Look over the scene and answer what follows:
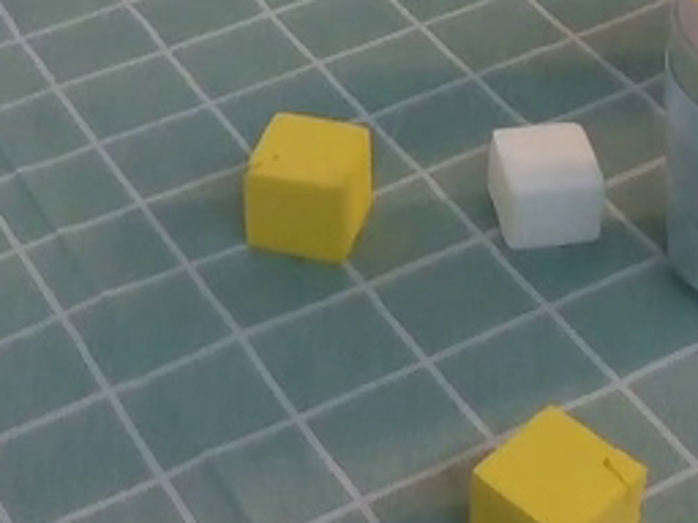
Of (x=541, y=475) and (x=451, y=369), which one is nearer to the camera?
(x=541, y=475)

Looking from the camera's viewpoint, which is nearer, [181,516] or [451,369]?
[181,516]

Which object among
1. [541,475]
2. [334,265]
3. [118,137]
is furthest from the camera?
[118,137]

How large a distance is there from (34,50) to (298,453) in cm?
25.3

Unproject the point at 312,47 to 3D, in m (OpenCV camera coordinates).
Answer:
(-0.015, -0.089, 0.685)

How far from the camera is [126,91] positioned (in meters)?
0.668

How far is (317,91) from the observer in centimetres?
66.3

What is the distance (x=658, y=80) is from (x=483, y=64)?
0.227 feet

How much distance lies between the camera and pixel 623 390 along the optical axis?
538 mm

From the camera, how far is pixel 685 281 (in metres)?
0.569

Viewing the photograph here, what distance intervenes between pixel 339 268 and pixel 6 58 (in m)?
0.193

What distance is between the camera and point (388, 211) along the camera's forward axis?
0.606 metres

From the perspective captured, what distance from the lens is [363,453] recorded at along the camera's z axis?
52.2 centimetres

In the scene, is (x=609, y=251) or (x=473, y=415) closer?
(x=473, y=415)

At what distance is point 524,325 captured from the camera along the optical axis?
0.561m

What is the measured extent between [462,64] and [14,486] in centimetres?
26.2

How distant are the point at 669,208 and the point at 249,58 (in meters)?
0.203

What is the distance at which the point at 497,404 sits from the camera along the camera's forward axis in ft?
1.755

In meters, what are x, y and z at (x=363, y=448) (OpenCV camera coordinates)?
(0.005, 0.059, 0.524)

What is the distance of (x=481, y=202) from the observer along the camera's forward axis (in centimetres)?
60.7

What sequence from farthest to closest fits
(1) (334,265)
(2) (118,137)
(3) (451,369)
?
1. (2) (118,137)
2. (1) (334,265)
3. (3) (451,369)

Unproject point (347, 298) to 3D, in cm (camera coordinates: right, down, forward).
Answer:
(0.0, 1.3, 57.4)

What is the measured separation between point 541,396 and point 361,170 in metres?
0.104
